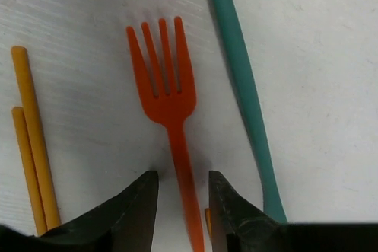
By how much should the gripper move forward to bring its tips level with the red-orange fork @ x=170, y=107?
0.3 in
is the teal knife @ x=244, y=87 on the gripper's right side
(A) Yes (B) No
A
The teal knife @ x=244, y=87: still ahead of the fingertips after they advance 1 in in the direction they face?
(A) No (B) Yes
A
